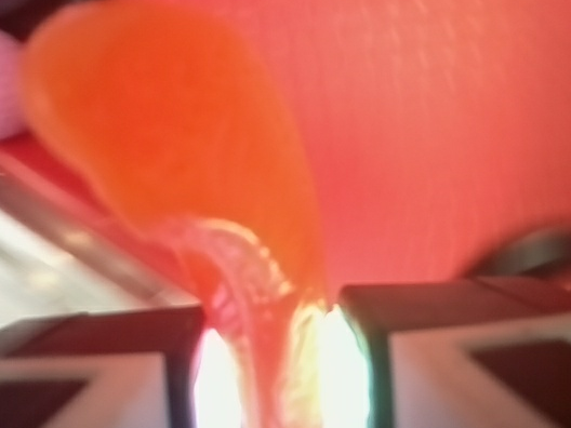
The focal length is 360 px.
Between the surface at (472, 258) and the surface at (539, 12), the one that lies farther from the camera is the surface at (472, 258).
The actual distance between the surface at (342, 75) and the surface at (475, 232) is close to 8.5 cm.
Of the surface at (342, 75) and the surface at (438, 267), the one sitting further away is the surface at (438, 267).
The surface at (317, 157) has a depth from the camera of 13.8 cm.
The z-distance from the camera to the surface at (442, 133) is 13.5 cm.
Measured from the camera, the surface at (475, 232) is 14.8 cm away.
